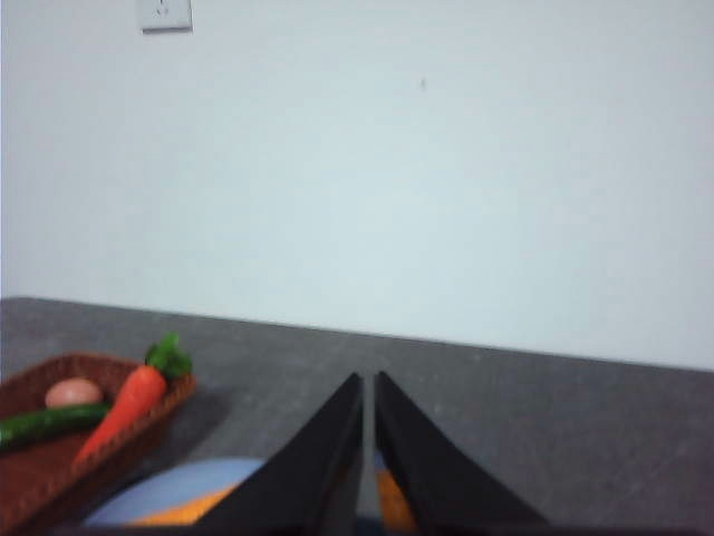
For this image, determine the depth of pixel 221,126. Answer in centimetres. 76.7 centimetres
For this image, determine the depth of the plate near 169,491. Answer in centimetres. 42.2 centimetres
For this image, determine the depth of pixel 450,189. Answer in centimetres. 72.2 centimetres
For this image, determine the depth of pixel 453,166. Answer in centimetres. 71.2 centimetres
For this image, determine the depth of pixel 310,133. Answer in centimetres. 74.2 centimetres
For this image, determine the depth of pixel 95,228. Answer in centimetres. 86.4 centimetres
